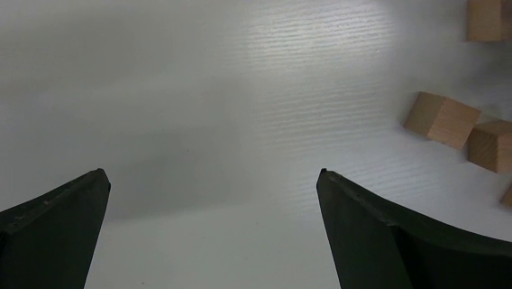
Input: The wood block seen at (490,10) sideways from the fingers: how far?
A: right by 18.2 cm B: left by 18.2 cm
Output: A
